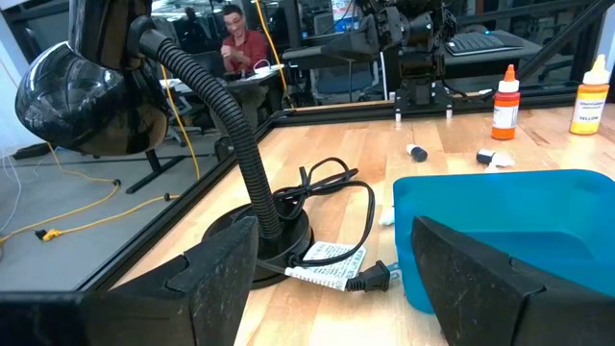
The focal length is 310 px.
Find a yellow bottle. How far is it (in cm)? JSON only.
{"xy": [591, 96], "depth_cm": 47.3}
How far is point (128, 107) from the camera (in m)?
0.291
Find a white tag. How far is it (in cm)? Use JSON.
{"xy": [331, 264], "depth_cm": 29.8}
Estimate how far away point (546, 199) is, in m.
0.310
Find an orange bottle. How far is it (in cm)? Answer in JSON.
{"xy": [507, 102], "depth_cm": 50.3}
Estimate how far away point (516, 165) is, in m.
0.449
